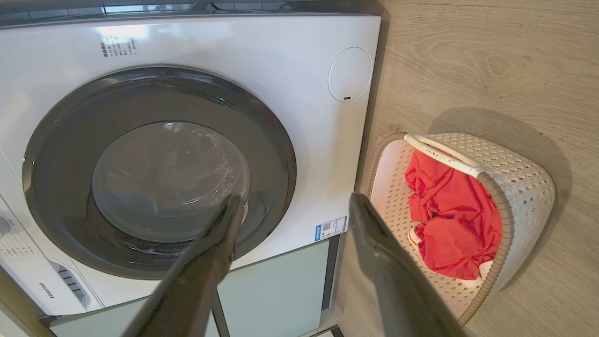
> Can you tell if the spot at pixel column 544, row 228 is closer to the camera than the spot at pixel column 262, row 56?
Yes.
> How far away does the spot at pixel column 121, row 315 sit from the point where this was shot? Use a full sentence.
Along the camera's viewing axis, the spot at pixel column 121, row 315 is 668 mm out.
> what's the real distance the spot at pixel column 121, row 315 to the spot at pixel column 231, row 316
Use a full sentence.
From the spot at pixel column 121, row 315 to the spot at pixel column 231, row 316 it is 315 mm.
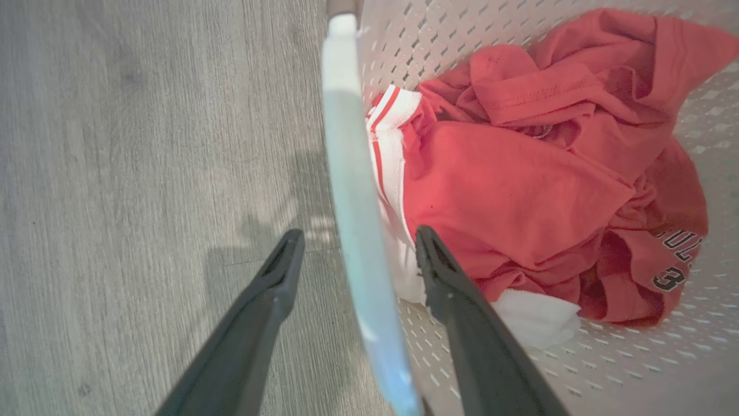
> Can you tell if the spot at pixel column 559, row 128 is closer to the camera than the spot at pixel column 152, row 34?
Yes.
> How far away does the spot at pixel column 103, row 243 sit from the point where this was shot? Use a full sentence.
Along the camera's viewing axis, the spot at pixel column 103, row 243 is 215 mm out.
> what's the real distance the spot at pixel column 152, row 34 to the spot at pixel column 145, row 252
Use a full sentence.
From the spot at pixel column 152, row 34 to the spot at pixel column 145, row 252 it is 180 mm.
